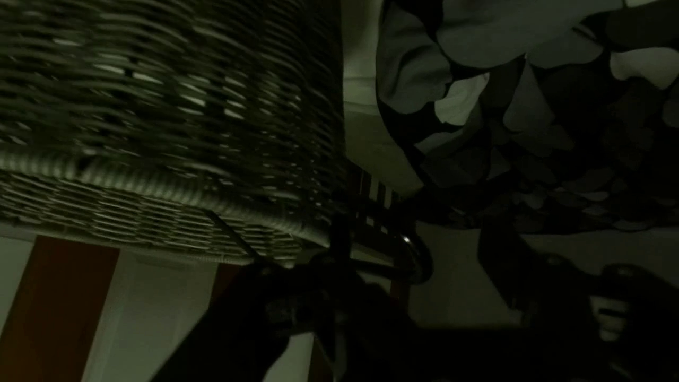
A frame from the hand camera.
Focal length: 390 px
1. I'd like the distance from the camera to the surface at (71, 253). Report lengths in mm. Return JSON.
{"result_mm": 414}
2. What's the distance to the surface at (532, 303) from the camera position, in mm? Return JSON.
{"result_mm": 106}
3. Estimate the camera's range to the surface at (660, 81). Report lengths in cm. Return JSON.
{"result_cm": 42.0}
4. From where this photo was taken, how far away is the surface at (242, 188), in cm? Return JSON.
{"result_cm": 15.7}
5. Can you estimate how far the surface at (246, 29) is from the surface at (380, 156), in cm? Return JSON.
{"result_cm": 59.8}
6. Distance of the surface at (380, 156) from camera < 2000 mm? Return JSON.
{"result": true}
